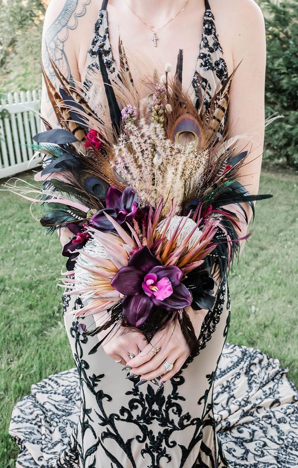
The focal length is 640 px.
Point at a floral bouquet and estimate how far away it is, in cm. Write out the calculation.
Position in the image: (140, 197)
Edges: (119, 42), (191, 347)
Size in the image = √((191 - 119)² + (347 - 42)²) = 313 px
True size ≈ 47.2 cm
Depth = focal length × true size / size in the image = 640 × 47.2 / 313 = 96.5 cm
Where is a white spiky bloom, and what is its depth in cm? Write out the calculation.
Position in the image: (98, 270)
Edges: (83, 316), (111, 232)
Size in the image = √((111 - 83)² + (316 - 232)²) = 89 px
True size ≈ 12.9 cm
Depth = focal length × true size / size in the image = 640 × 12.9 / 89 = 92.8 cm
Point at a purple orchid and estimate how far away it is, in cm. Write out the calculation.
Position in the image: (149, 287)
Edges: (113, 278), (191, 297)
Size in the image = √((191 - 113)² + (297 - 278)²) = 80 px
True size ≈ 11.4 cm
Depth = focal length × true size / size in the image = 640 × 11.4 / 80 = 91.2 cm
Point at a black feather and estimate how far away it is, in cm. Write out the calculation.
Position in the image: (110, 96)
Edges: (99, 50), (119, 134)
Size in the image = √((119 - 99)² + (134 - 50)²) = 86 px
True size ≈ 13.2 cm
Depth = focal length × true size / size in the image = 640 × 13.2 / 86 = 98.2 cm
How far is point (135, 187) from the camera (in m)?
0.936
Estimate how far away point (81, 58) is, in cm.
121.7
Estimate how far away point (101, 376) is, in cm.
120.8
